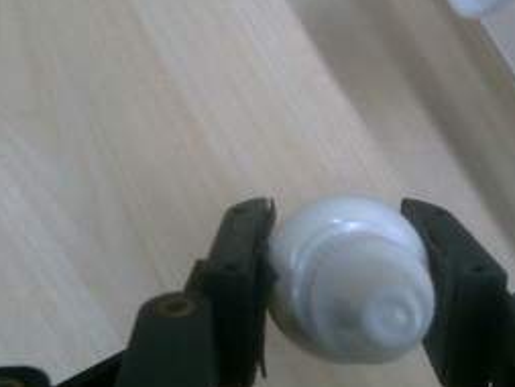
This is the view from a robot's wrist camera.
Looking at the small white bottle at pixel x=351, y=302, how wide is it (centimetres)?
2.7 cm.

